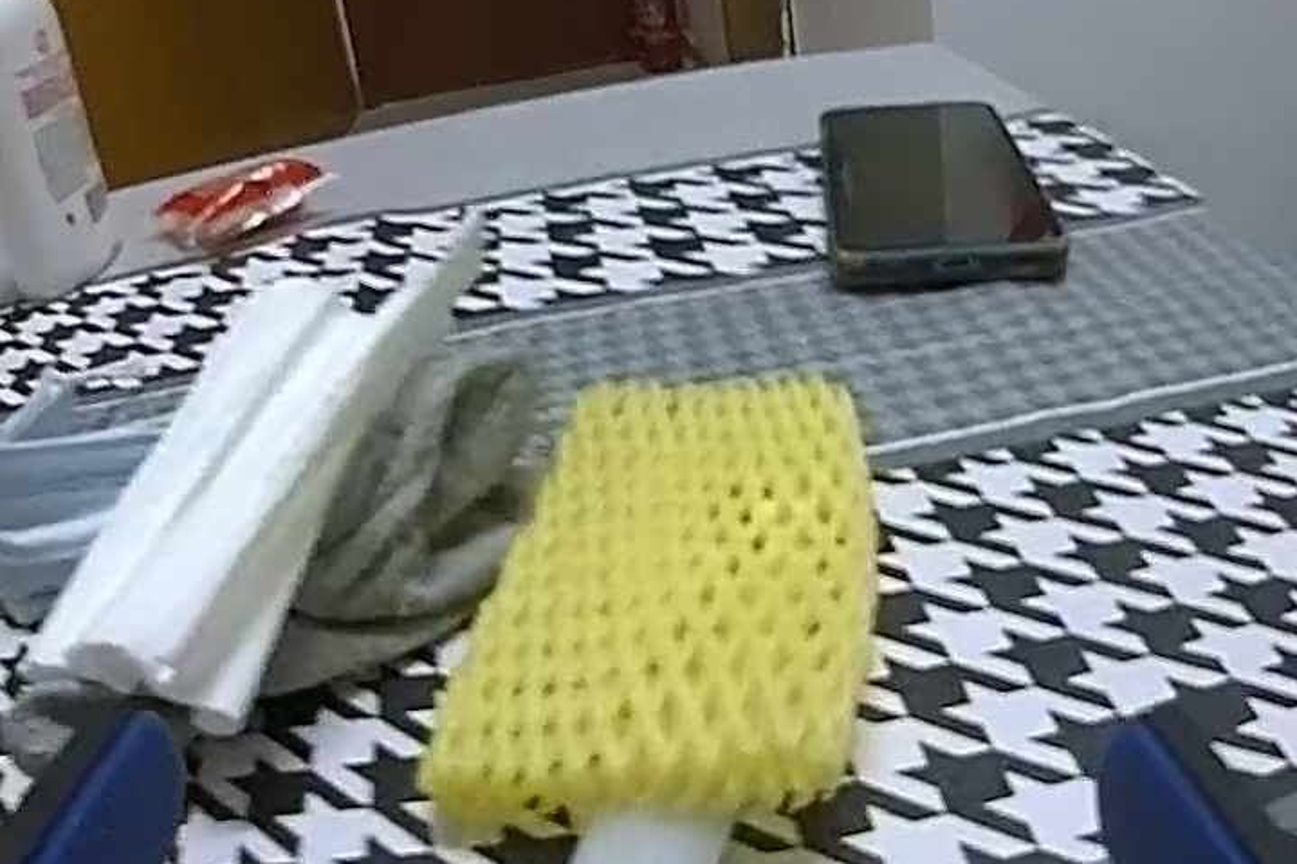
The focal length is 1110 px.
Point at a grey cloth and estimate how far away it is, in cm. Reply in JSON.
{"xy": [430, 505], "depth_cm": 22.2}
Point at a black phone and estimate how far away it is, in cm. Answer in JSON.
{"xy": [929, 188], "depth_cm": 37.4}
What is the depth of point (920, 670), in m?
0.196
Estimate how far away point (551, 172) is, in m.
0.478
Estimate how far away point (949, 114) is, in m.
0.441
